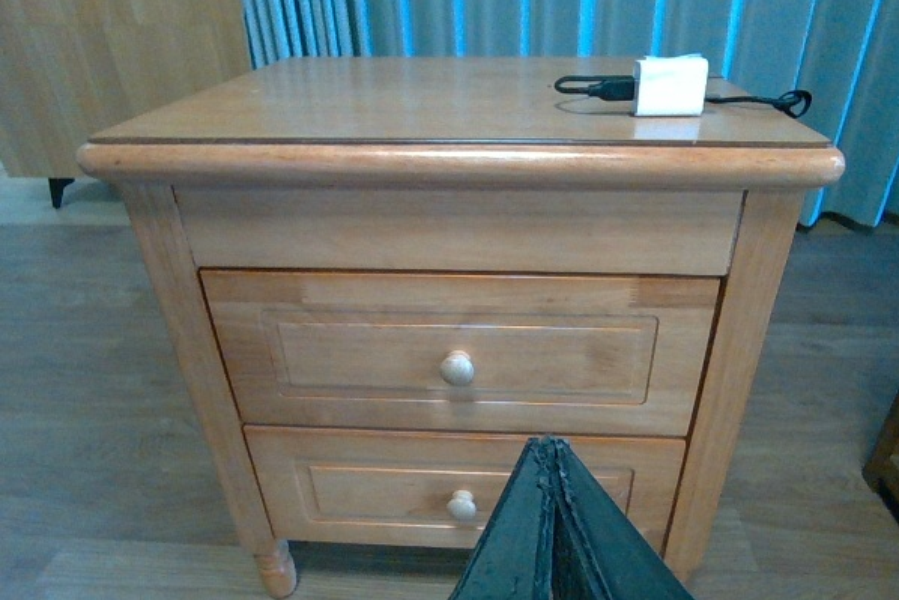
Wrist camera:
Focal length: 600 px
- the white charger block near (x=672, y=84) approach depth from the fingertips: 365 mm
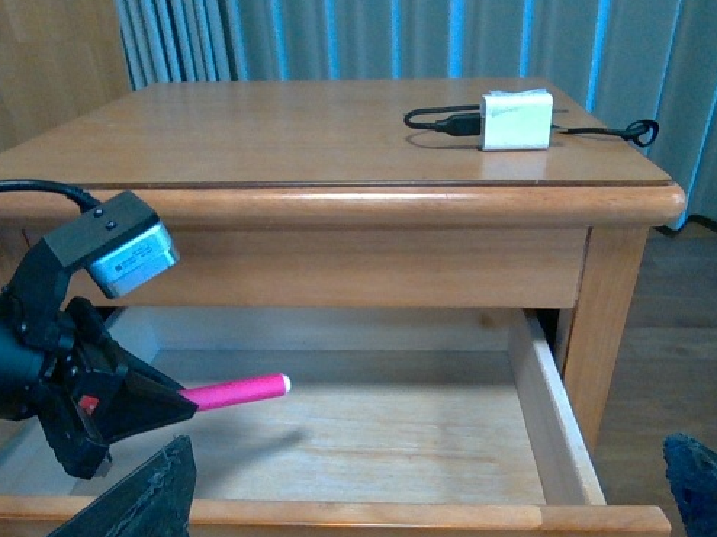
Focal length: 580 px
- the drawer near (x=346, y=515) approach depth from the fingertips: 103 mm
